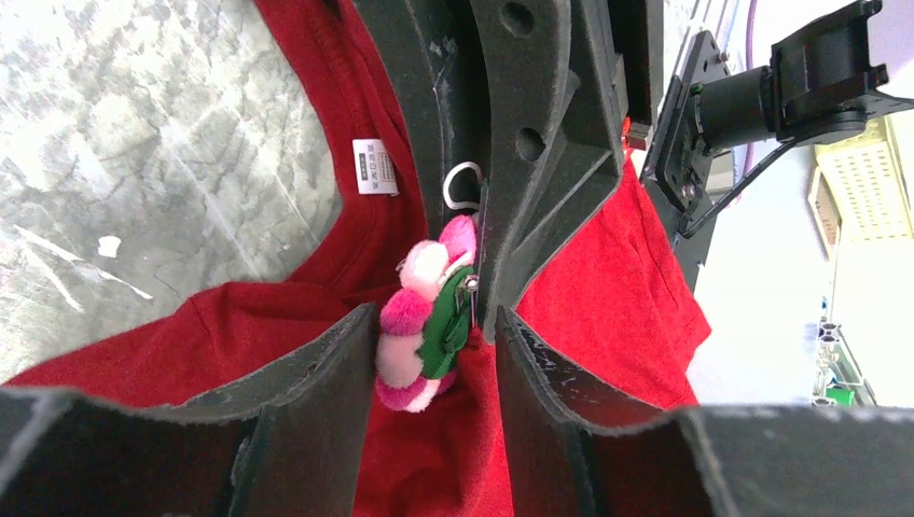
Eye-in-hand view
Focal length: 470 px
If I add a logo on one half, which half makes it overlap the part of the cloth at [623, 322], left or right? Answer: right
After a vertical flip of this frame, where would the cloth at [623, 322] appear: right or left? Answer: right
